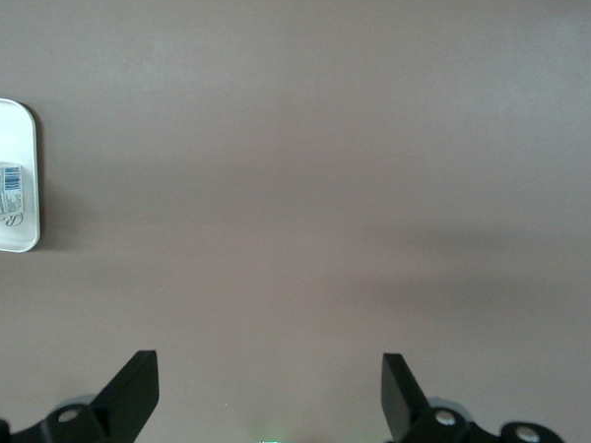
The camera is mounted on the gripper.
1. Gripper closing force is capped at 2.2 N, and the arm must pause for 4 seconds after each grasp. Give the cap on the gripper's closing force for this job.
2.2 N
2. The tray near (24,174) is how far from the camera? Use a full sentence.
The range from the camera to the tray near (24,174) is 0.543 m.
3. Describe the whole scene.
Two black gripper fingers reach in from the bottom corners over a plain, greyish-beige surface that is mostly empty. At the left edge, a white object with rounded corners is partly in view, with a small white printed item on it. A faint green glow shows at the bottom edge between the fingers.
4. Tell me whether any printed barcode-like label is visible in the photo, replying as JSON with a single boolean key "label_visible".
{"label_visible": true}
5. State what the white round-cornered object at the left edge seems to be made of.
It seems to be made of smooth white plastic.
